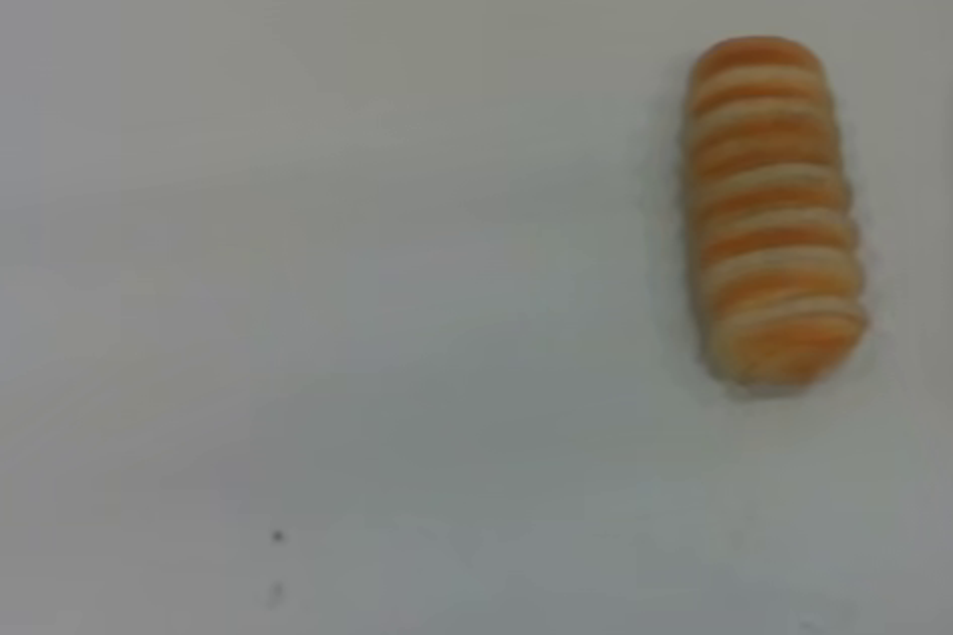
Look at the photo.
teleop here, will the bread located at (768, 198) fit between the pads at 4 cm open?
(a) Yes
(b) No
b
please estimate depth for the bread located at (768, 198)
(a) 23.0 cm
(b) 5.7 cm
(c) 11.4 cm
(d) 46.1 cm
d
